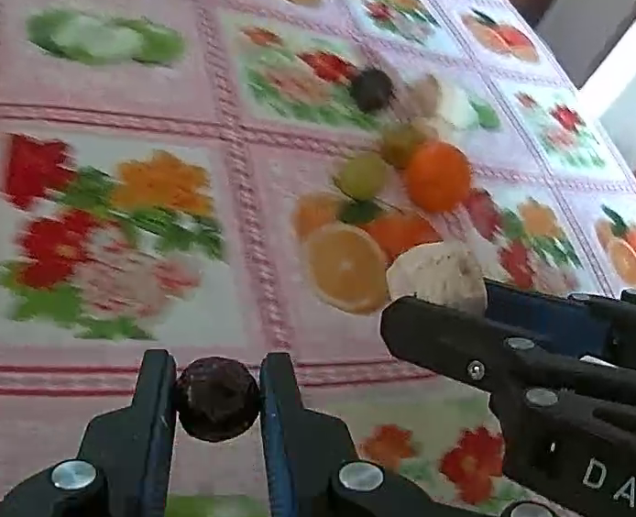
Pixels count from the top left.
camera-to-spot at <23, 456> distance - 14.5 cm
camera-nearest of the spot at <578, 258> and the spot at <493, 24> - the spot at <578, 258>
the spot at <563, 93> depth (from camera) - 48.4 cm
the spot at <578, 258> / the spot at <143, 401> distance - 32.3 cm
